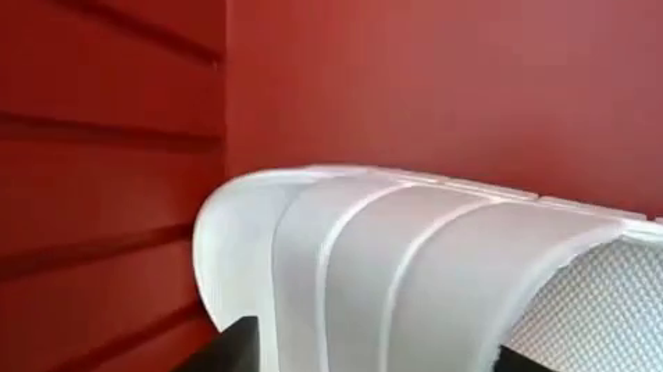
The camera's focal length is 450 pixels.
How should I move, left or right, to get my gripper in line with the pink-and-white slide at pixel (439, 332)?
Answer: right
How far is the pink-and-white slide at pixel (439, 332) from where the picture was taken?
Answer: 8.7 cm
